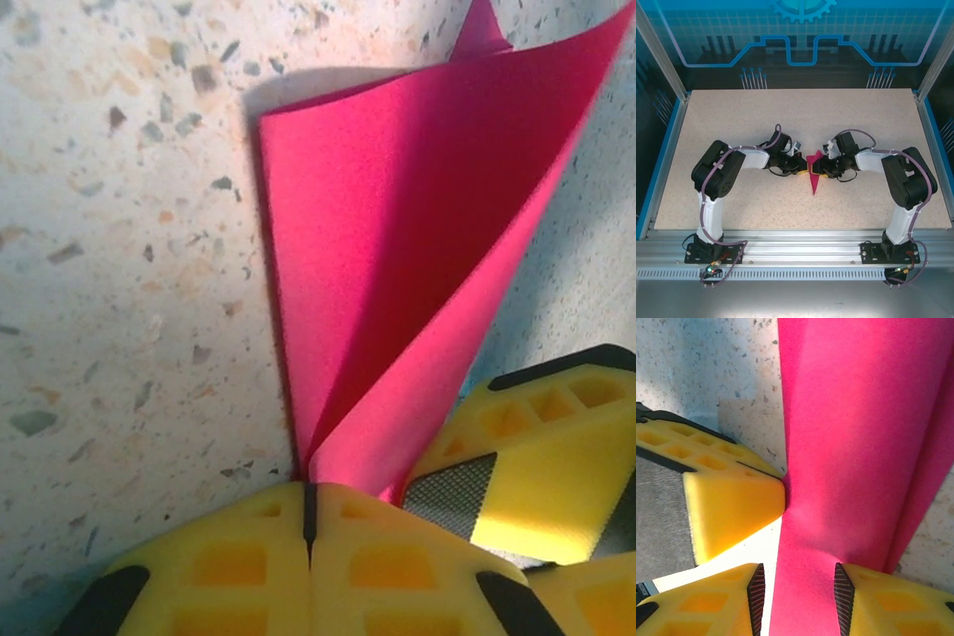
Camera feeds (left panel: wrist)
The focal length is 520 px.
### is it lined up with the paper seen at (413, 267) within 3cm or not
Nope

### what depth is the paper seen at (413, 267) at
Roughly is fine.
9cm

